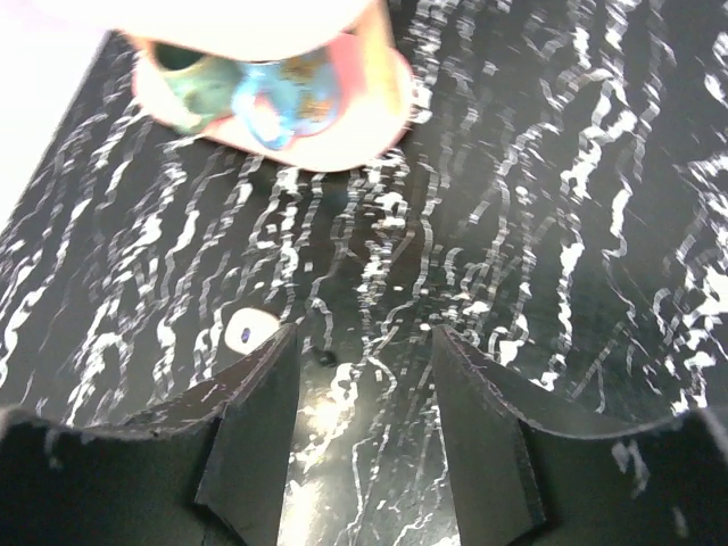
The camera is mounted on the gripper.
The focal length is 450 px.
Can you tell how far the spot at <706, 284> is from the camera?

39.2 cm

What's the depth to the spot at <482, 76>?

51.1 cm

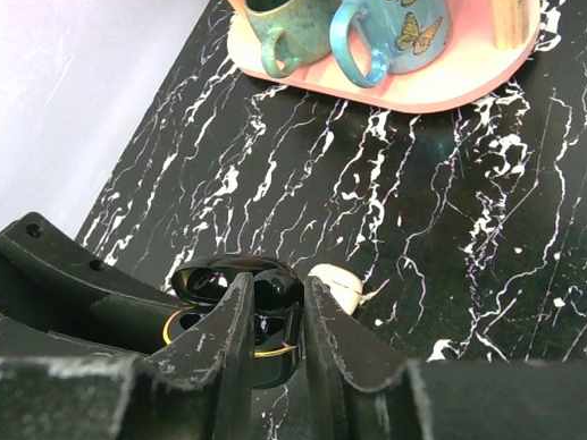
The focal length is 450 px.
Can you tell how far the spot at <407, 295> is from the camera?

37.9 cm

What's the depth to the spot at <484, 152>?

40.1 cm

